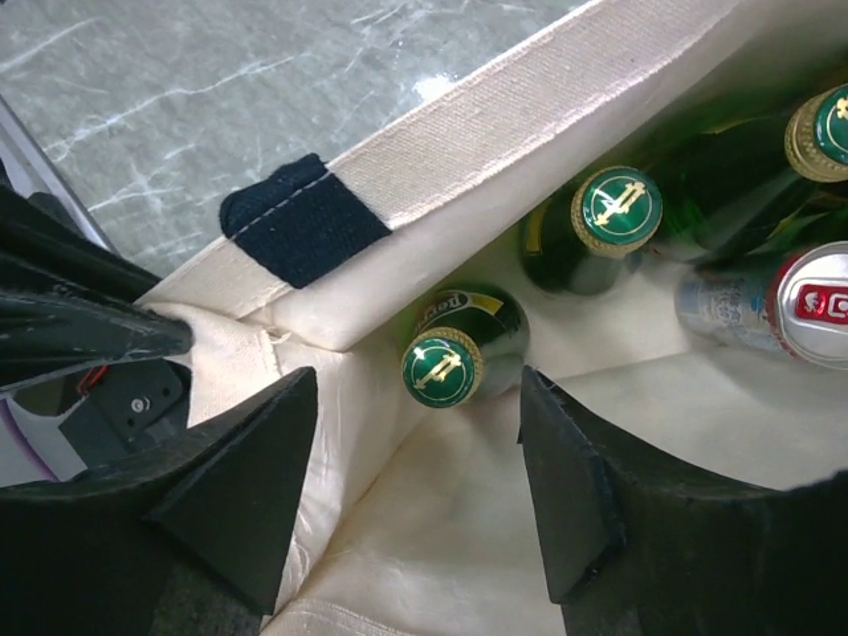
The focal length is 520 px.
Distance the end effector must still advance to draw level with the red-marked can @ column 778, row 304, in cm?
5.8 cm
How far must the end effector move forward until its tips are level with the green bottle @ column 740, row 178, in cm?
9.5 cm
How far does the red-marked can @ column 778, row 304 sit to either side of the jaws, in cm?
14.5 cm to the right
Is the green bottle @ column 740, row 178 located on the left relative to the gripper in this image? (yes/no)
no
